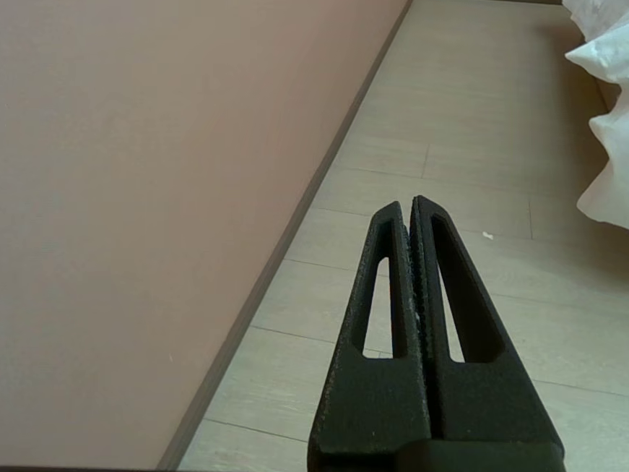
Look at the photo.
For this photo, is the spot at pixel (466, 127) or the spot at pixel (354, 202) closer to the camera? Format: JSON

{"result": "spot at pixel (354, 202)"}

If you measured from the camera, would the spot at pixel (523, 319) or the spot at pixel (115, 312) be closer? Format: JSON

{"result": "spot at pixel (115, 312)"}

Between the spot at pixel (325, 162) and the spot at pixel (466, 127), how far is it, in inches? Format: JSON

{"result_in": 20.5}

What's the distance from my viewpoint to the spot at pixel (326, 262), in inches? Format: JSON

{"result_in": 41.8}

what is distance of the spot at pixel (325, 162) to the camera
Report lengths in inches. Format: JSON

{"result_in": 51.8}

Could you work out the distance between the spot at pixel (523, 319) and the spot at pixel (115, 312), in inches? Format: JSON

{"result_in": 29.0}

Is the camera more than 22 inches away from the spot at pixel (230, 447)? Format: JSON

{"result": true}

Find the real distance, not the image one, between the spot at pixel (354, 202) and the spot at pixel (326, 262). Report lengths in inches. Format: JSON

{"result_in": 9.2}

